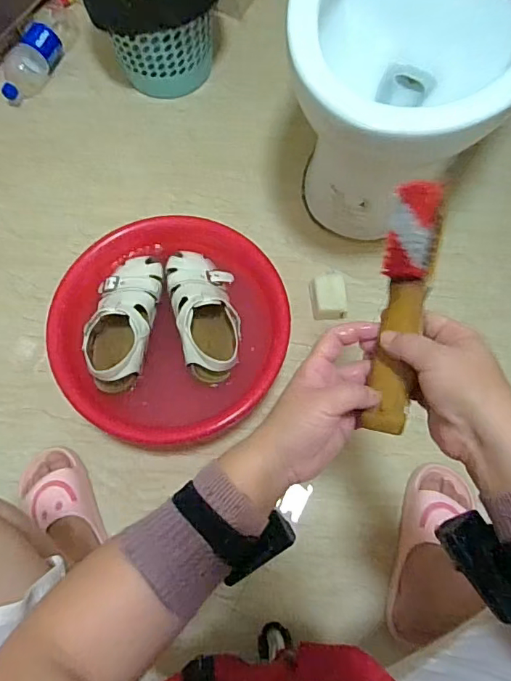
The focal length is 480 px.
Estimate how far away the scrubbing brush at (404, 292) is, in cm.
40.3
